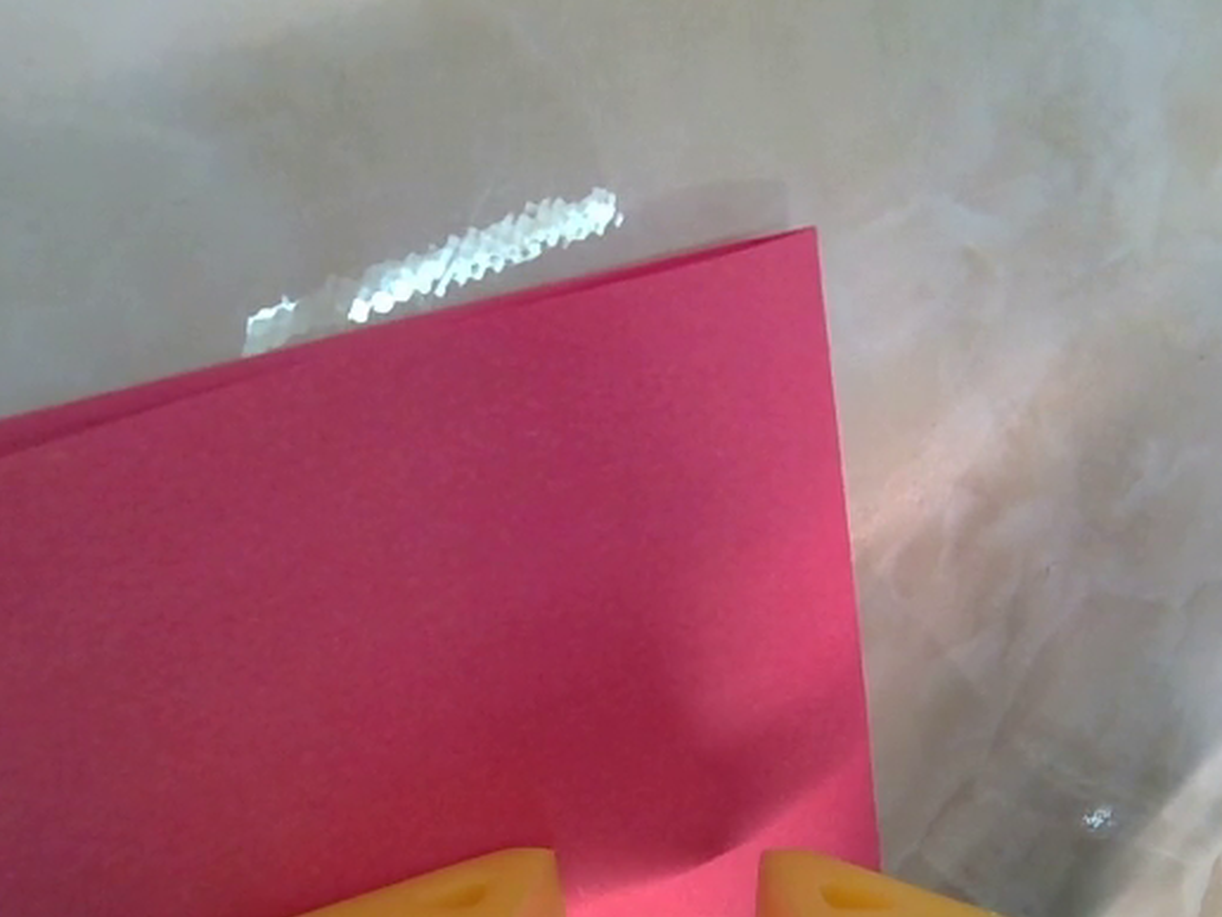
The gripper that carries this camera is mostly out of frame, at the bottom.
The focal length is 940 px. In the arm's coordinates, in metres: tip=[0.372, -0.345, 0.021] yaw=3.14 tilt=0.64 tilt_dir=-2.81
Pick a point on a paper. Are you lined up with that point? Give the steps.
Paper: at (294, 631)
Where the gripper would land if lowered vertically: (633, 873)
Gap right in the picture ≈ -0.031 m
Gap up in the picture ≈ 0.033 m
Picture right, in the arm's axes = (cos(yaw), sin(yaw)) = (cos(3.14), sin(3.14)) = (-1.000, 0.002)
Picture up, in the arm's axes = (-sin(yaw), cos(yaw)) = (-0.002, -1.000)
Move = gap right × picture right + gap up × picture up = -0.031 × (-1.000, 0.002) + 0.033 × (-0.002, -1.000) = (0.031, -0.033) m
New position = tip + move = (0.372, -0.345) + (0.031, -0.033) = (0.403, -0.378) m
Distance to move = √(0.031² + (-0.033)²) = 0.045 m
Lined up (within 0.02 m)? 0.045 ≥ 0.02, so no
